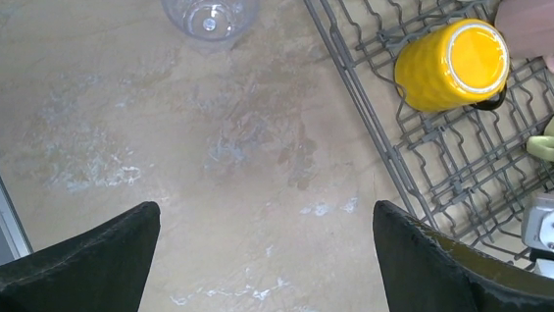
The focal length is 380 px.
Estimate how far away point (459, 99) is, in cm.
38.0
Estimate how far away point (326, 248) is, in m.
0.436
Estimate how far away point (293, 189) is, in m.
0.430
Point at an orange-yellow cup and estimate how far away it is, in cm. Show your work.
Position in the image: (456, 67)
Opposite edges: (395, 67), (508, 63)
Apparent span = sqrt((508 - 395)^2 + (67 - 63)^2) = 113 px
Actual span ≈ 11.4 cm
Distance from the camera = focal length * actual span / apparent span = 380 * 11.4 / 113 = 38.3 cm
